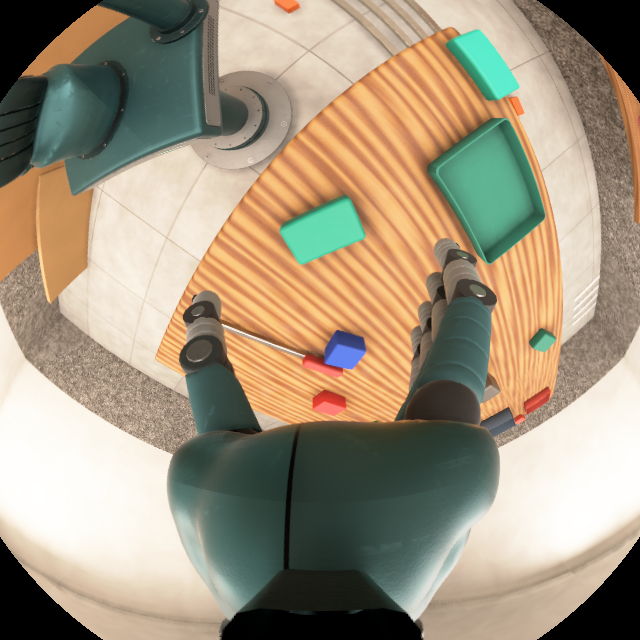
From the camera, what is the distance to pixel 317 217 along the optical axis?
0.865ft

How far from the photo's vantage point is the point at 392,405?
636mm

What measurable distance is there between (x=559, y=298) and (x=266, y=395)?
0.825m

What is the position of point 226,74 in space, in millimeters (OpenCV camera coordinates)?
(-389, -1021, 519)

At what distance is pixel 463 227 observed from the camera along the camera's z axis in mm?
281

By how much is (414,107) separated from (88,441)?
2.789 meters

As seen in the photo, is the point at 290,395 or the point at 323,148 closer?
the point at 323,148

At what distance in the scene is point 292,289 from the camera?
370 mm

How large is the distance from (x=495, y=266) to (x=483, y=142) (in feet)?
0.714

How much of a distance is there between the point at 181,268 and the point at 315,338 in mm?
1176

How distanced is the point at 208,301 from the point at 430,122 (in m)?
0.320

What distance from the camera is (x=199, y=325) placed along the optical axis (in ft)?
0.362

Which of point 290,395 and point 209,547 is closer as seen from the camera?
point 209,547

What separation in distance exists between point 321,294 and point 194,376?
303 millimetres

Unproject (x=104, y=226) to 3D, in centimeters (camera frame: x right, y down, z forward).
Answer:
(-138.5, -60.1, 95.3)

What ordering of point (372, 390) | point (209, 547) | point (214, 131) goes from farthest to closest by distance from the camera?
point (372, 390) → point (214, 131) → point (209, 547)

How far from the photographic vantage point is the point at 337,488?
0.026 m

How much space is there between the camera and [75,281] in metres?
1.191

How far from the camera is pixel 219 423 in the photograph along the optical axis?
70 millimetres

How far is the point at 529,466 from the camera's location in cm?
142.0

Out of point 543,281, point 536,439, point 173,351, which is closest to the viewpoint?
point 543,281

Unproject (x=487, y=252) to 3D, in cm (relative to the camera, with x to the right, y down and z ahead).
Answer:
(27.4, -11.1, 30.2)

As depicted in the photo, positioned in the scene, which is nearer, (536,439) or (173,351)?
(173,351)
